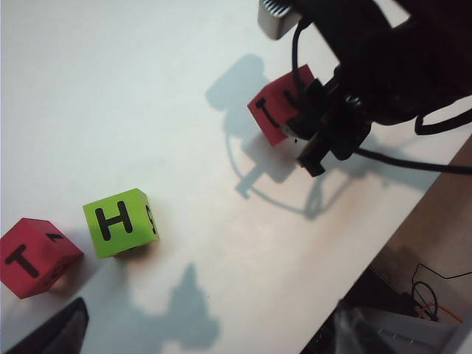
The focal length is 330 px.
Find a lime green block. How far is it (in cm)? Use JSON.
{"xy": [120, 221], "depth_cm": 30.9}
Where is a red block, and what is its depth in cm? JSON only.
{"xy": [37, 251], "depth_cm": 29.7}
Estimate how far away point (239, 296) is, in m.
0.355
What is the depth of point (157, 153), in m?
0.375
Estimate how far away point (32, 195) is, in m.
0.353
